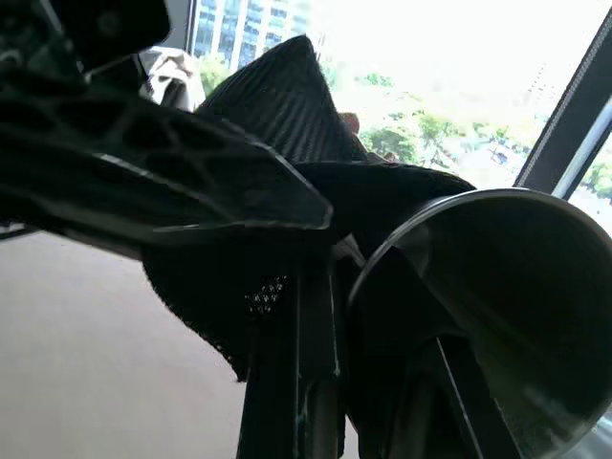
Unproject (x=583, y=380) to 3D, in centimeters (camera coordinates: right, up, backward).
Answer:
(6.3, -3.4, -8.4)

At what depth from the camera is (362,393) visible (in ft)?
0.202

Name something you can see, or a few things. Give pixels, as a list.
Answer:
- metal cup (497, 305)

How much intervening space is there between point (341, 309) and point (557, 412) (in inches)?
2.52

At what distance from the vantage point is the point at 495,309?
0.106 meters

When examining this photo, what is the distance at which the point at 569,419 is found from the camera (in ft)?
0.277

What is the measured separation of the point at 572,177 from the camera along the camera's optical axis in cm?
67.1

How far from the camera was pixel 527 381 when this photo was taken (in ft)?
0.307

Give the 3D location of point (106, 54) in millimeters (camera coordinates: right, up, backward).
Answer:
(-51, 46, -99)

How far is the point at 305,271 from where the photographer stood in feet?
0.218

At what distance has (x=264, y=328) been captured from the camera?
62 millimetres

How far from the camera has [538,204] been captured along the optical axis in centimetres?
7.3

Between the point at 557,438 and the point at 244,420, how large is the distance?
7.4 centimetres
